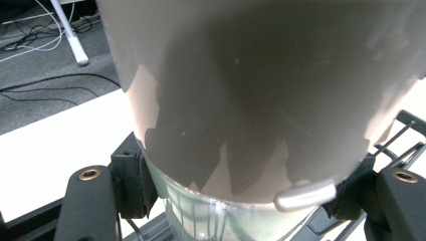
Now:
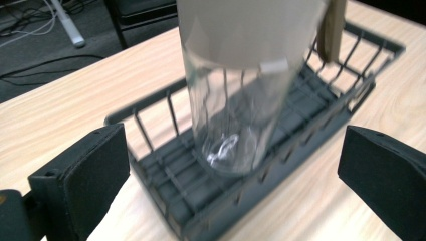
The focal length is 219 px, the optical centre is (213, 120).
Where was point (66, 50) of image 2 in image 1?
[69, 67]
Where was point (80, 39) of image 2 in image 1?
[84, 58]
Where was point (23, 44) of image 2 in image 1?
[27, 59]
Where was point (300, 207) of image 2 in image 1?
out of view
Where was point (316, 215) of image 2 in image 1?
out of view
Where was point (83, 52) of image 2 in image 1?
[86, 71]
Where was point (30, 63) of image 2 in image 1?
[31, 79]
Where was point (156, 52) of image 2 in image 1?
hidden
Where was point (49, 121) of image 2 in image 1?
[30, 170]
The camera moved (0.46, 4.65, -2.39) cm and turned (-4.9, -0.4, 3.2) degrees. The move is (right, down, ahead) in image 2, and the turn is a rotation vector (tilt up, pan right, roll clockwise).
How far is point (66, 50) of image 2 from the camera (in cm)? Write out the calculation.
Same point in image 1: (69, 67)
Lens distortion: small
With the camera's turn undone = (69, 67) rotated by (4.9, 0.4, -3.2) degrees = (65, 55)
Parallax in y = 55 - 50 = 5 px, too small to triangulate
Depth: about 143.3 cm
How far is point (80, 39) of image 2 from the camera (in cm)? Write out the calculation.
Same point in image 1: (84, 58)
Lens distortion: small
With the camera's turn undone = (84, 58) rotated by (4.9, 0.4, -3.2) degrees = (79, 45)
Parallax in y = 45 - 39 = 6 px, too small to triangulate
Depth: about 143.2 cm
